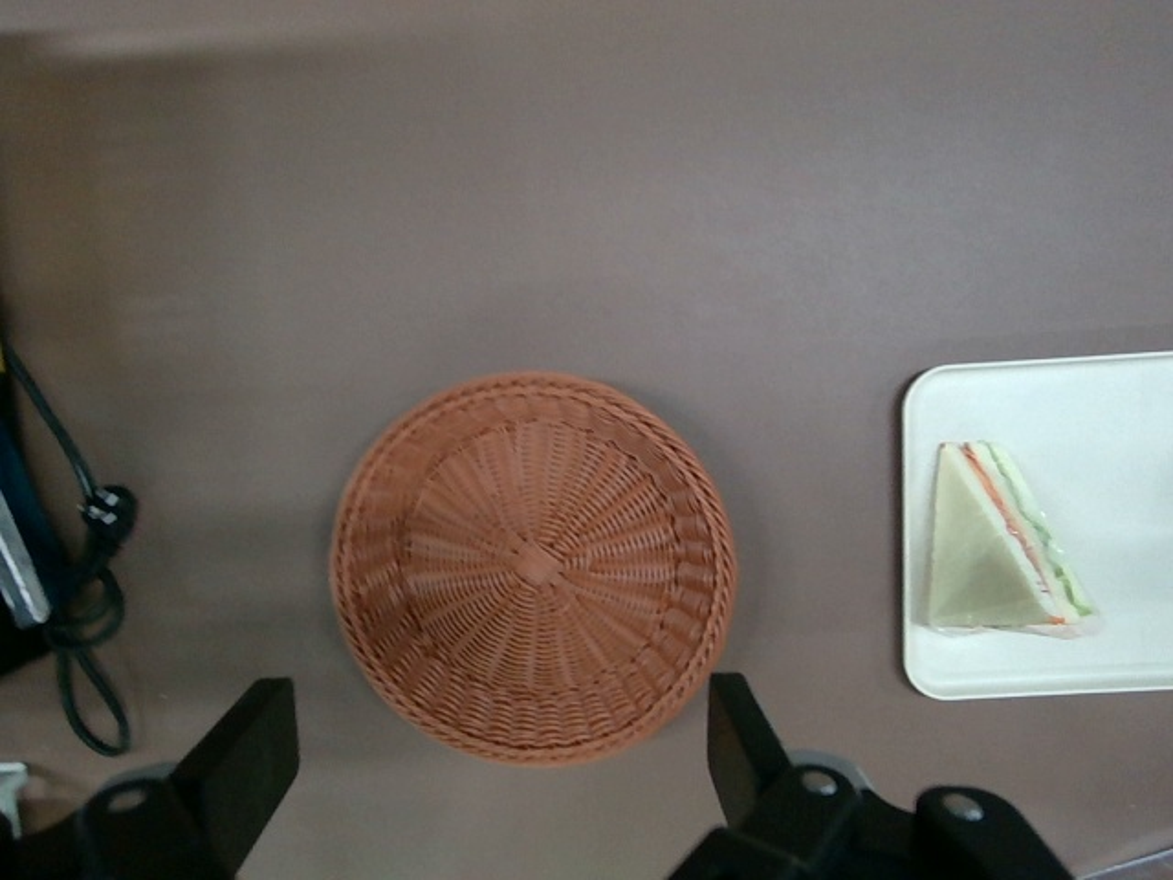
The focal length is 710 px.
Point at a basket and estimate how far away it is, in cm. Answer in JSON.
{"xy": [536, 569], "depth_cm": 55.9}
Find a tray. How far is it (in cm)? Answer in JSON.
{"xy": [1085, 422], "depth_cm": 53.9}
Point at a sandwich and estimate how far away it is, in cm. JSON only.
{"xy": [999, 572], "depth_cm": 51.3}
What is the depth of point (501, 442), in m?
0.55
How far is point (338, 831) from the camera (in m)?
0.60
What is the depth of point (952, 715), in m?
0.57
